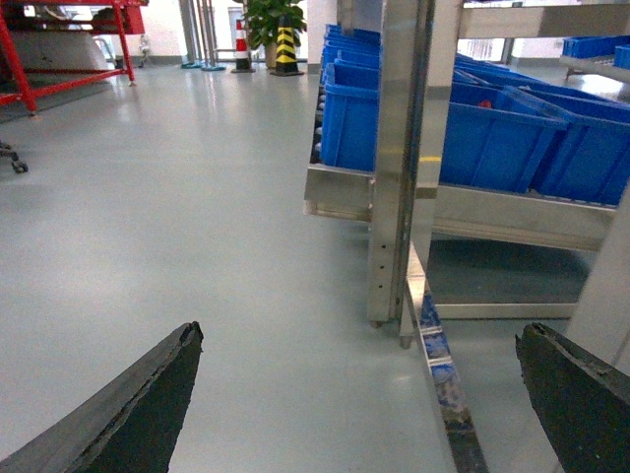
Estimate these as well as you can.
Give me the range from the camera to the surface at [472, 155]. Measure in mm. 789 mm.
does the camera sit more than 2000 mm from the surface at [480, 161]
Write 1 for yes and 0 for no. 0
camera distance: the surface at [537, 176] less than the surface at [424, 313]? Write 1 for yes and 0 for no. 0
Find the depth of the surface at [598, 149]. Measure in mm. 791 mm.
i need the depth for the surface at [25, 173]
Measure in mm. 1758 mm.
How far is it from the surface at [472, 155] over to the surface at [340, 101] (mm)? 286 mm.
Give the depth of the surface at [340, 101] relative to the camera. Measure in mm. 748 mm.
